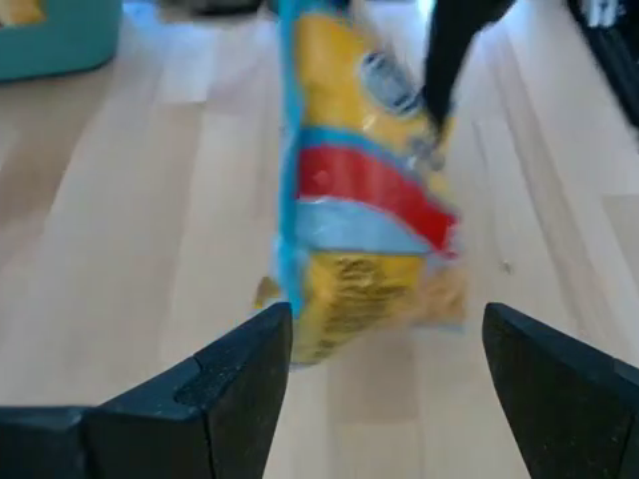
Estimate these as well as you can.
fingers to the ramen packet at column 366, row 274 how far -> Roughly 18 mm.
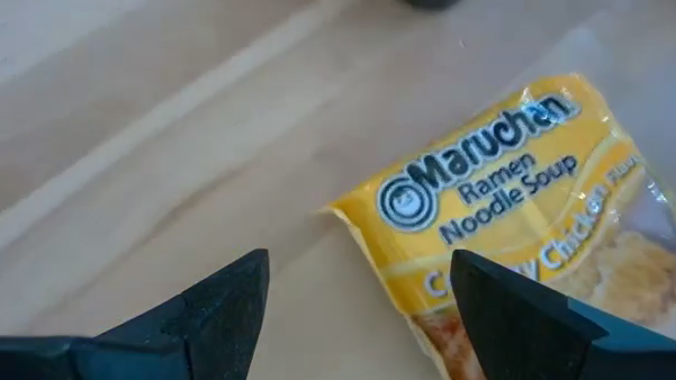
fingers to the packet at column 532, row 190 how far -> Roughly 95 mm.
